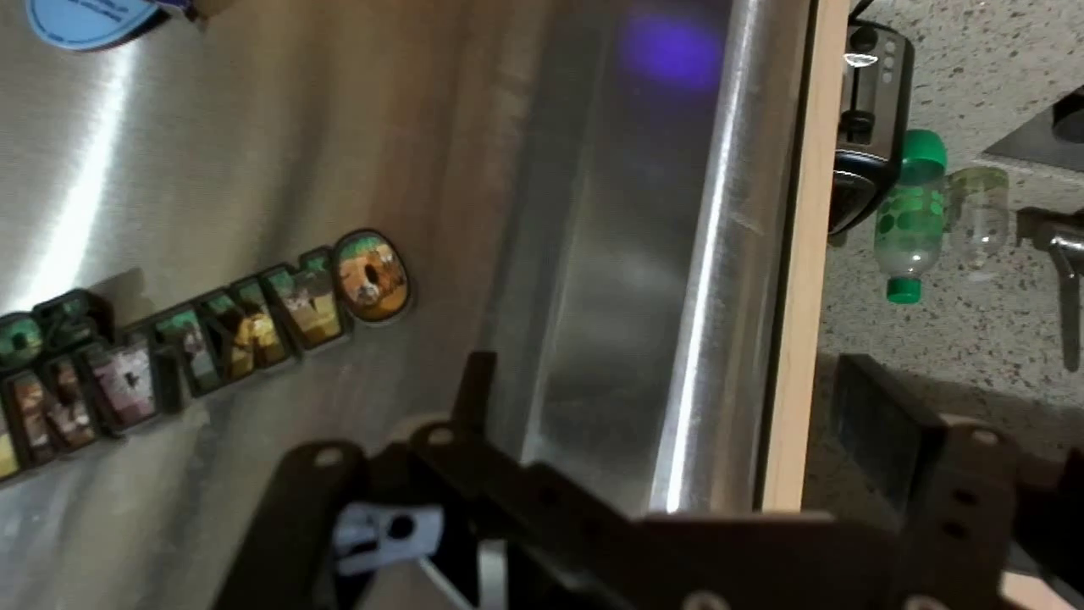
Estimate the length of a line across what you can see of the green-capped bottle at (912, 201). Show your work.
Physical size ≈ 26.9 cm
Endpoints: (899, 302), (922, 129)
Size in pixels = √((922 − 899)² + (302 − 129)²) = 175 px
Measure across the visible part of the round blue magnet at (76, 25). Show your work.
Physical size ≈ 3.9 cm
Endpoints: (31, 25), (142, 25)
Size in pixels = 142 − 31 = 111 px
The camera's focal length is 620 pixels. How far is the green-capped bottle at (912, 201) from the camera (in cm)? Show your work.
Distance = focal length × physical size ÷ size in pixels = 620 × 26.9 ÷ 175 = 95.3 cm
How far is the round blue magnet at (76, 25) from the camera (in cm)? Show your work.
Distance = focal length × physical size ÷ size in pixels = 620 × 3.9 ÷ 111 = 21.8 cm
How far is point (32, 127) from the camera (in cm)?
22.2
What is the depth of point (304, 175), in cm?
22.6
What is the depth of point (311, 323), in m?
0.207
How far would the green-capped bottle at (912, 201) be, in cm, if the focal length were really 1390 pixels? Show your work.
Distance = focal length × physical size ÷ size in pixels = 1390 × 26.9 ÷ 175 = 213.7 cm
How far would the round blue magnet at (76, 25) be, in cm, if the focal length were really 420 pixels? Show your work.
Distance = focal length × physical size ÷ size in pixels = 420 × 3.9 ÷ 111 = 14.8 cm
